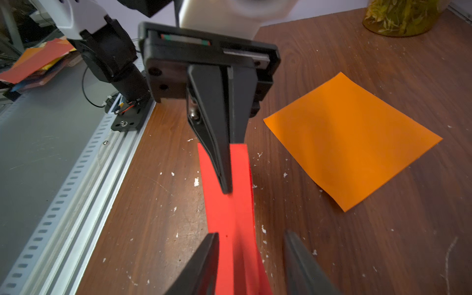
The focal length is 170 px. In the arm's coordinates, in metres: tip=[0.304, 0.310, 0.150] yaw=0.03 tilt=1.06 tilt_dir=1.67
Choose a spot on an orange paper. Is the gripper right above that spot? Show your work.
Orange paper: pixel (352, 138)
Going straight down, the gripper lands at: (244, 242)
Error right in the image ≈ 0.160 m
Error up in the image ≈ 0.152 m
Image right, in the arm's axes = (cos(yaw), sin(yaw)) = (cos(0.03), sin(0.03)) = (1.000, 0.030)
Image up, in the arm's axes = (-sin(yaw), cos(yaw)) = (-0.030, 1.000)
Move = error right × image right + error up × image up = 0.160 × (1.000, 0.030) + 0.152 × (-0.030, 1.000) = (0.155, 0.157) m
Target = tip + move = (0.304, 0.310) + (0.155, 0.157) = (0.459, 0.467) m
Distance to move = √(0.155² + 0.157²) = 0.221 m
Lined up (within 0.02 m)? 0.221 ≥ 0.02, so no
